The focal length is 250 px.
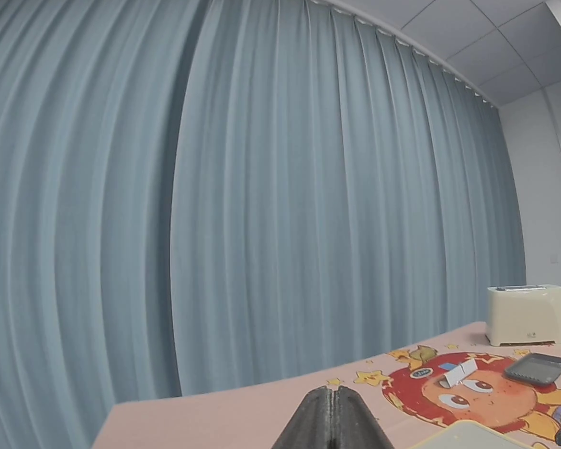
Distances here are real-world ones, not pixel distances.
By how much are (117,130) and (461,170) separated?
2269mm

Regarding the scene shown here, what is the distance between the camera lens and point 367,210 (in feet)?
4.265

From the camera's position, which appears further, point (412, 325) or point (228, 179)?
point (412, 325)

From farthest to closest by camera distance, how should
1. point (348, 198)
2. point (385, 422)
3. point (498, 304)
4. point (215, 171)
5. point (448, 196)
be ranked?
point (448, 196), point (348, 198), point (215, 171), point (498, 304), point (385, 422)

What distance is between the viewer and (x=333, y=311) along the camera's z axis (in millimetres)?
1126

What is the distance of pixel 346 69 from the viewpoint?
1.468m

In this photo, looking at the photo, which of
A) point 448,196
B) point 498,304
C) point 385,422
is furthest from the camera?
point 448,196

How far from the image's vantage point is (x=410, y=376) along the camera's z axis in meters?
0.422

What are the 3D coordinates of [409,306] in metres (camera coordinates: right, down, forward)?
(0.751, 0.471, 1.281)

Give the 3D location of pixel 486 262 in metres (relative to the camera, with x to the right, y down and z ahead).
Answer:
(1.718, 0.268, 1.632)

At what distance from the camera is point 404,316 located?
4.133 feet

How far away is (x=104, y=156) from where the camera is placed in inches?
35.73

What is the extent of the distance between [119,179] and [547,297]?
148.5 cm

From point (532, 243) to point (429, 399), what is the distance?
292.9 cm

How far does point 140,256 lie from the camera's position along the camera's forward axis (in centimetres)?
88.8

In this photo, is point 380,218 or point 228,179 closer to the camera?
point 228,179

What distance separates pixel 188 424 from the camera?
1.061 feet

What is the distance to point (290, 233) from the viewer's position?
3.734 ft

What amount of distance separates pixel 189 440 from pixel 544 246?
3.289 meters

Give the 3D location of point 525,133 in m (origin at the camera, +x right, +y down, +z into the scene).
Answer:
(2.765, -1.221, 2.003)

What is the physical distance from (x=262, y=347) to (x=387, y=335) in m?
0.696

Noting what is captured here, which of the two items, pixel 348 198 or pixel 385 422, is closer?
pixel 385 422

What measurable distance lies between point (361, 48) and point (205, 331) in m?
2.003
